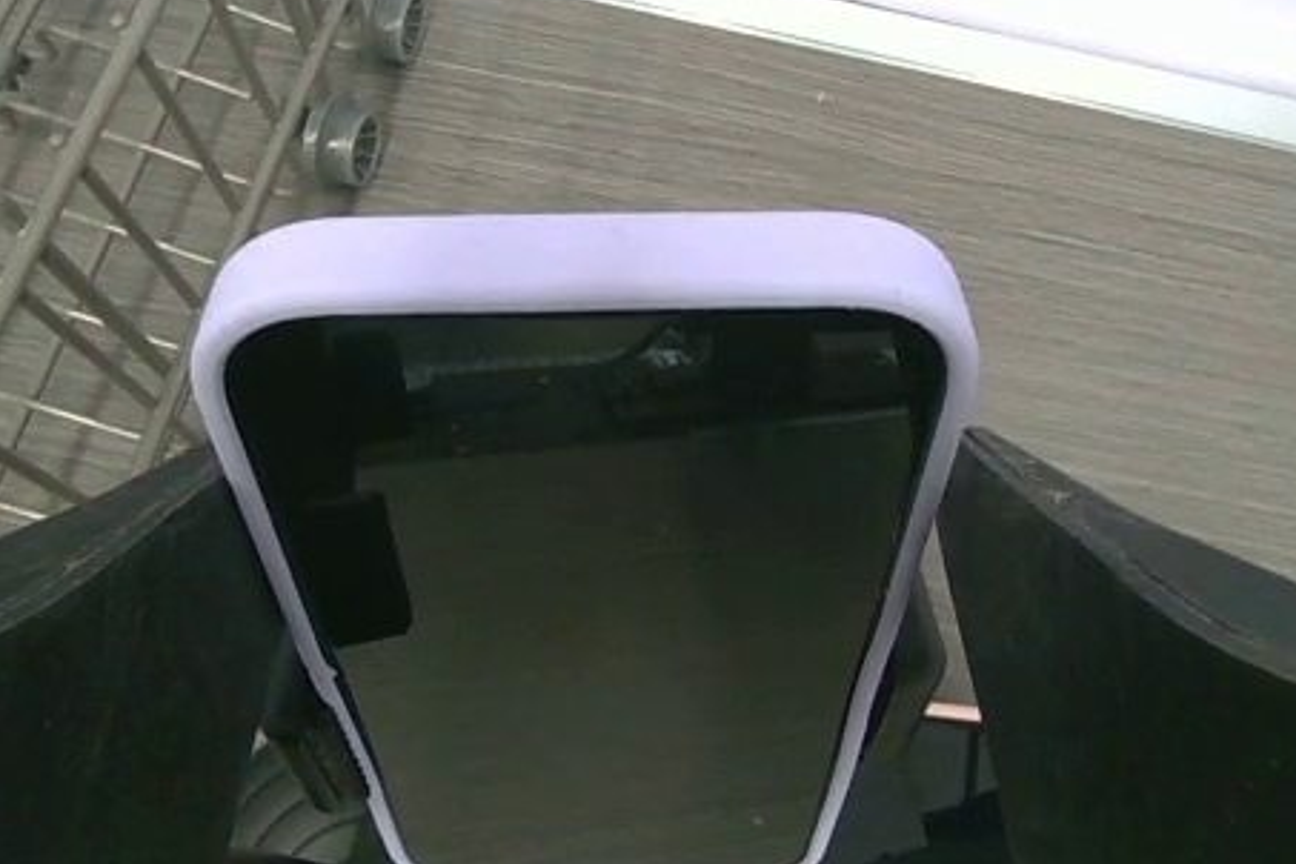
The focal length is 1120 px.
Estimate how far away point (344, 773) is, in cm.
16.2
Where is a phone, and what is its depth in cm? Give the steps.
Position in the image: (587, 479)
Opposite edges: (258, 552), (919, 552)
Size in the image = 919 − 258 = 661 px
True size ≈ 7.7 cm
Depth = focal length × true size / size in the image = 1120 × 7.7 / 661 = 13.0 cm
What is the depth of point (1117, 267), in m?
0.395
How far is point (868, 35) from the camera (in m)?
0.434
